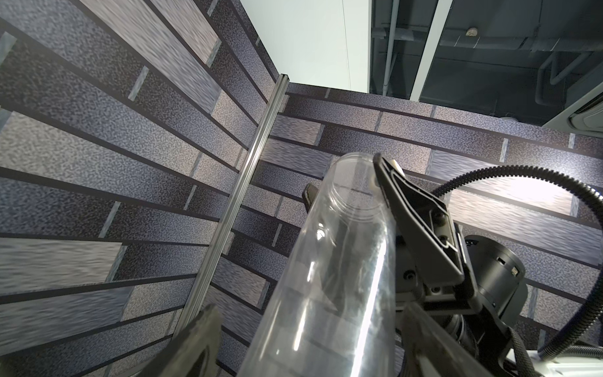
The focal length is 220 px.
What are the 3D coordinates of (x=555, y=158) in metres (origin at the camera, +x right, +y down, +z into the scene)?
(0.668, -0.074, 0.563)

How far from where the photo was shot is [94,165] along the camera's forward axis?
413mm

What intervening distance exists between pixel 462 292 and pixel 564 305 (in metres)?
0.659

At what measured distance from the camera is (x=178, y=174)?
1.901ft

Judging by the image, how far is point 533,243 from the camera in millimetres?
539

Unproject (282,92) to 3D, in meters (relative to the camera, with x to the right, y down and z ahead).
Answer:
(-0.073, -0.343, 0.846)

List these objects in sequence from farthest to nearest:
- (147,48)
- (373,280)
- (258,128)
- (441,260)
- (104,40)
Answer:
(258,128), (147,48), (104,40), (441,260), (373,280)

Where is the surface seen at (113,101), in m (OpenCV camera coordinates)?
(-0.342, -0.147, 0.412)

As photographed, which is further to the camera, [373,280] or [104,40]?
[104,40]

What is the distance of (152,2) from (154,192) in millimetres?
361

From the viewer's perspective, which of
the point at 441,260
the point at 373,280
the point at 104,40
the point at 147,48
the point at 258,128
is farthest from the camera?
the point at 258,128

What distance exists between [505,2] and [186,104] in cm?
261.7

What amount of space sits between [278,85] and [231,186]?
0.402m

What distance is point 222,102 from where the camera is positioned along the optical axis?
2.115 feet

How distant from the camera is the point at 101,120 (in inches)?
15.92

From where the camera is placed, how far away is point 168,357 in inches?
2.67

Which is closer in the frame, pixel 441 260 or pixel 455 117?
pixel 441 260

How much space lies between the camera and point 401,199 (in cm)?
12.6

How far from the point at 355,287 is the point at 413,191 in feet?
0.280

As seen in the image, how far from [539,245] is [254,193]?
805mm

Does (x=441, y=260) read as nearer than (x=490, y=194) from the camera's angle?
Yes

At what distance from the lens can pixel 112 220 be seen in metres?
0.466

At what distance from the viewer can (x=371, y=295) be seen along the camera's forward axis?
3.64 inches
